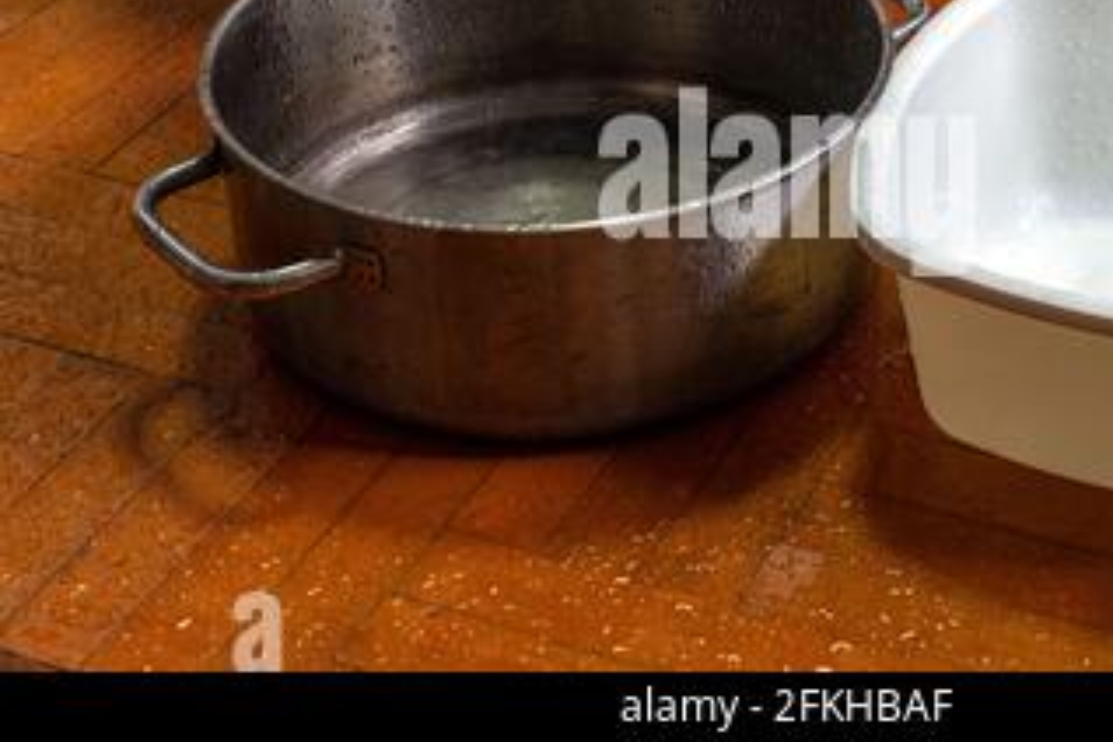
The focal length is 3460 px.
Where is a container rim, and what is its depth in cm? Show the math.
Pixel: (540, 229)
Edge pixels: (197, 82), (890, 61)
Span in the image = sqrt((890 - 197)^2 + (82 - 61)^2) = 693 px
Real span ≈ 27.5 cm
Distance = focal length * real span / span in the image = 3460 * 27.5 / 693 = 137.3 cm
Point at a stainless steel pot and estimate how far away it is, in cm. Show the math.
Pixel: (502, 162)
Edge pixels: (145, 225), (880, 85)
Span in the image = sqrt((880 - 145)^2 + (225 - 85)^2) = 748 px
Real span ≈ 32.6 cm
Distance = focal length * real span / span in the image = 3460 * 32.6 / 748 = 150.8 cm
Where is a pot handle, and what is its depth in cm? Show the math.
Pixel: (208, 271)
Edge pixels: (138, 194), (295, 292)
Span in the image = sqrt((295 - 138)^2 + (292 - 194)^2) = 185 px
Real span ≈ 7.2 cm
Distance = focal length * real span / span in the image = 3460 * 7.2 / 185 = 134.7 cm
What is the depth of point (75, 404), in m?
1.425
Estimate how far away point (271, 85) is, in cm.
149.5
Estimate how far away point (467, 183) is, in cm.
152.1
